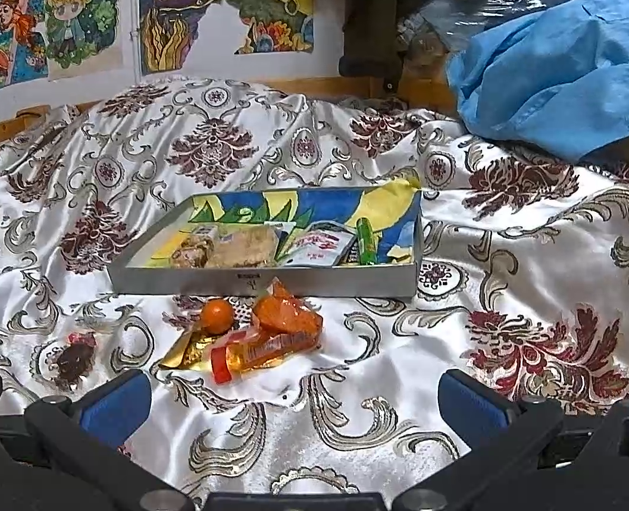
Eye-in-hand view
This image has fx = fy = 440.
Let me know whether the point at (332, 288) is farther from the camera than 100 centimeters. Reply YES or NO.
NO

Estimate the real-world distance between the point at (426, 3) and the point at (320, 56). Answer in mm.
roughly 461 millimeters

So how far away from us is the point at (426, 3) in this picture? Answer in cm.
roughly 85.4 centimeters

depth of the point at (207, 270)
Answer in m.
roughly 0.451 meters

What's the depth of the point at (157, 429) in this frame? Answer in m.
roughly 0.283 meters

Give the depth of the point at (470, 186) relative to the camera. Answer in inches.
roughly 23.5 inches

